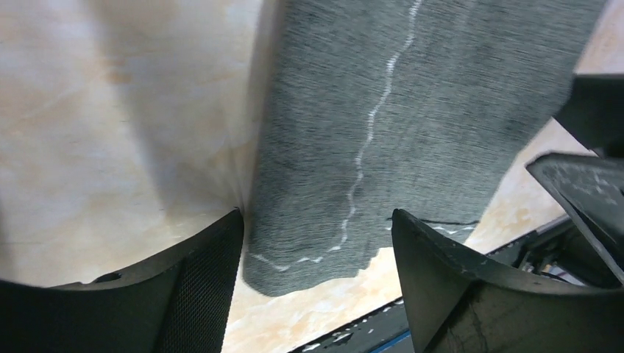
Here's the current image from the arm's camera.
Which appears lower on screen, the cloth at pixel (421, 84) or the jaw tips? The jaw tips
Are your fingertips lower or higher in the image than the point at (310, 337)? Higher
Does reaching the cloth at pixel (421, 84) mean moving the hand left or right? Right
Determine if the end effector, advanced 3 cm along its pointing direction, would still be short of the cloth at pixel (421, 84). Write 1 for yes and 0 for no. 1
